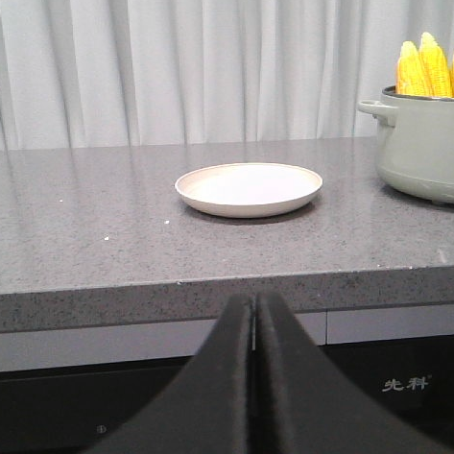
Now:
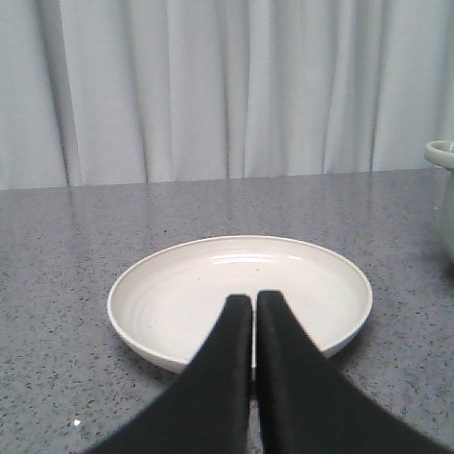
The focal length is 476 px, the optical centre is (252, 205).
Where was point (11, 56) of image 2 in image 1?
[94, 51]
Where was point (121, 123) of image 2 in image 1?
[168, 100]
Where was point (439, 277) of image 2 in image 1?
[371, 186]
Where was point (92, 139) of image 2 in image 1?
[148, 112]
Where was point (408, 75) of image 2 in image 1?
[379, 65]
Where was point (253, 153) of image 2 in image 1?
[264, 122]
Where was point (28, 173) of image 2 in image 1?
[102, 136]
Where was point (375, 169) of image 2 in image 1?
[356, 135]
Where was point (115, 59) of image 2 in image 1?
[165, 54]
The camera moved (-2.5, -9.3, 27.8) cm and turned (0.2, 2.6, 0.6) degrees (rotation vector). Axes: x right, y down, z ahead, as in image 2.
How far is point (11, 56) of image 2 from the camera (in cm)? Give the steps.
Match in image 1: (94, 51)
Lens distortion: small
With the camera's turn undone = (94, 51) rotated by (-0.2, -2.6, -0.6) degrees = (68, 52)
Parallax in x = 68 - 11 = 57 px
Pixels from centre = 68 - 252 = -184 px
Depth = (focal length × move right - pixels from centre × move ahead) / parallax = (476 × (-2.5) - (-184) × 27.8) / 57 = (-1190 - (-5115.2)) / 57 = 3925.2 / 57 = 68.9 cm
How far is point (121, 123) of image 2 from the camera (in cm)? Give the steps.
Match in image 1: (168, 100)
Lens distortion: small
With the camera's turn undone = (168, 100) rotated by (-0.2, -2.6, -0.6) degrees = (145, 102)
Parallax in x = 145 - 121 = 24 px
Pixels from centre = 145 - 252 = -107 px
Depth = (focal length × move right - pixels from centre × move ahead) / parallax = (476 × (-2.5) - (-107) × 27.8) / 24 = (-1190 - (-2974.6)) / 24 = 1784.6 / 24 = 74.4 cm
